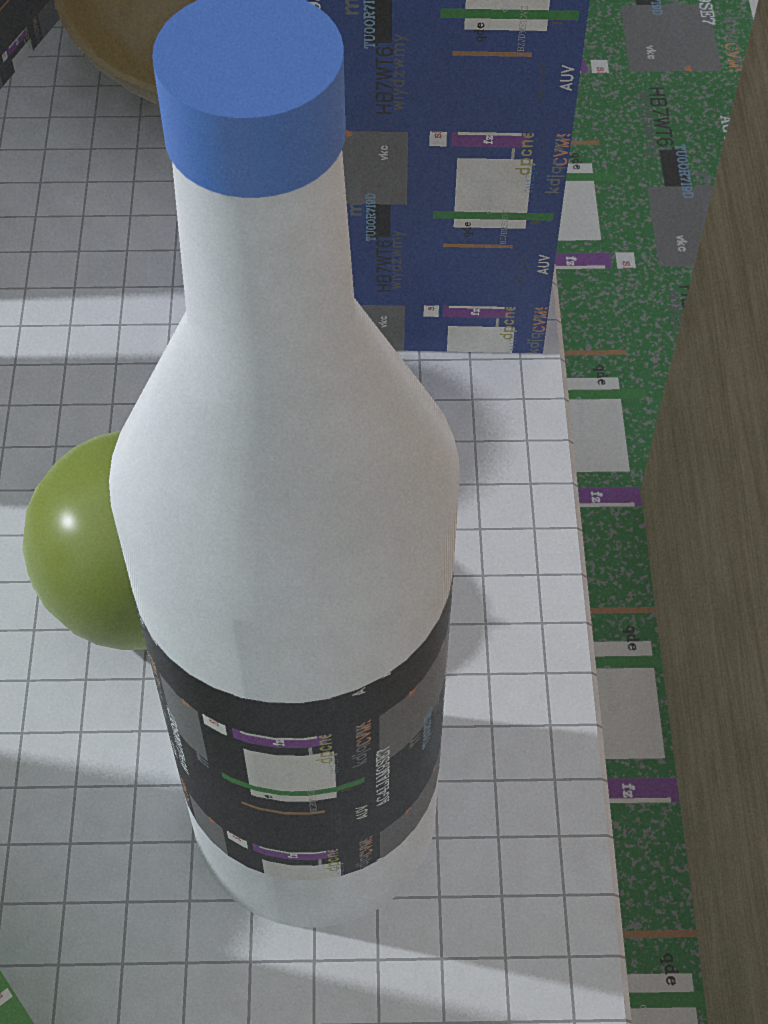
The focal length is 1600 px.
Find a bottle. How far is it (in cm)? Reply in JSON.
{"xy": [285, 492], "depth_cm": 30.9}
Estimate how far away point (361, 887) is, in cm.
46.2
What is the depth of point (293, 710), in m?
0.36
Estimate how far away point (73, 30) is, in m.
0.65
